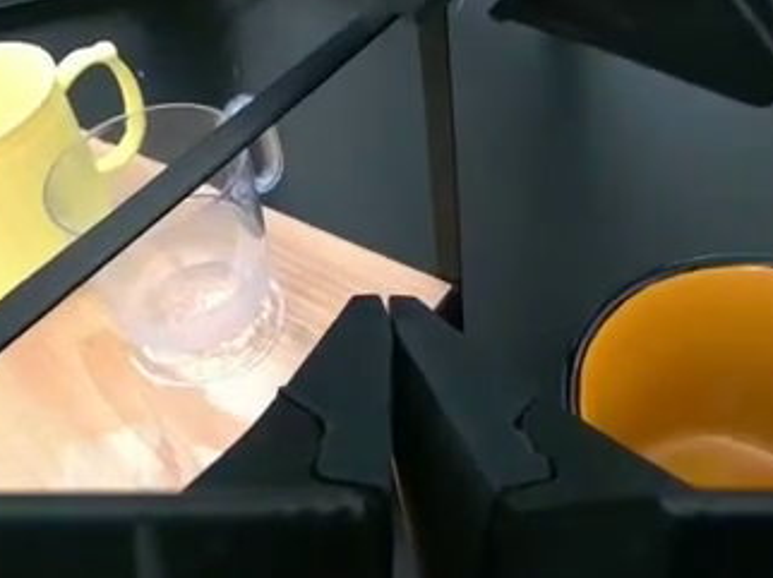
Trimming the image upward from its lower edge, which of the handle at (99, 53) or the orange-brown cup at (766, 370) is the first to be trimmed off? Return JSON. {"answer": "the orange-brown cup"}
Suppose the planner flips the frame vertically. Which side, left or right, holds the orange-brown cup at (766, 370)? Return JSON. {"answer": "right"}
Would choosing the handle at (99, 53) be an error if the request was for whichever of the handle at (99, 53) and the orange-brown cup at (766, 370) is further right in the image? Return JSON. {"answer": "yes"}
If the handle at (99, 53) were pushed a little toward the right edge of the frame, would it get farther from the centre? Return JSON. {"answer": "no"}
